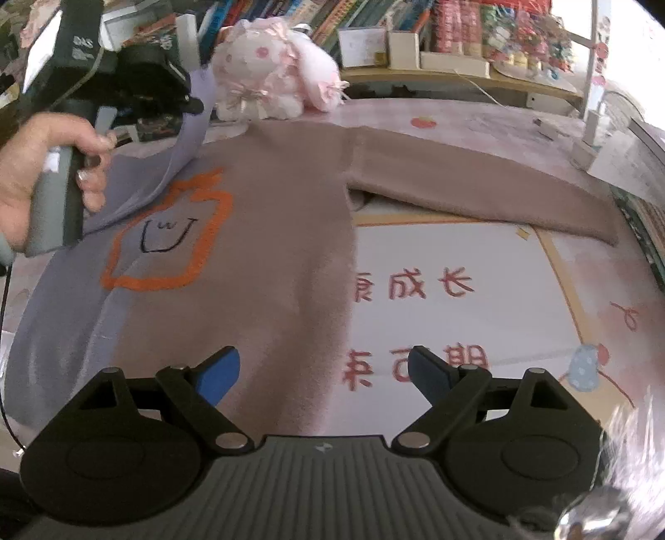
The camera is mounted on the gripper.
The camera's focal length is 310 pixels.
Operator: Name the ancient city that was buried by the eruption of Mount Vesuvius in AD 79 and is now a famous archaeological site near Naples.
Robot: Pompeii
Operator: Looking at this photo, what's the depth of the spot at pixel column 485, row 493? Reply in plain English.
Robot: It's 1.5 inches away.
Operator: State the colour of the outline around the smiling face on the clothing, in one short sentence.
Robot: The outline is orange.
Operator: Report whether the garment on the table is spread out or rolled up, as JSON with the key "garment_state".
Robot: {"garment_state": "spread out"}
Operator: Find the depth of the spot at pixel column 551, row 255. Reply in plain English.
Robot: Roughly 8.4 inches.
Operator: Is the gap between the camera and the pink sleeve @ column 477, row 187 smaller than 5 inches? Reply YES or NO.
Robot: NO.
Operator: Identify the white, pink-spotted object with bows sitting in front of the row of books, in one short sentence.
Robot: It looks like a plush toy.
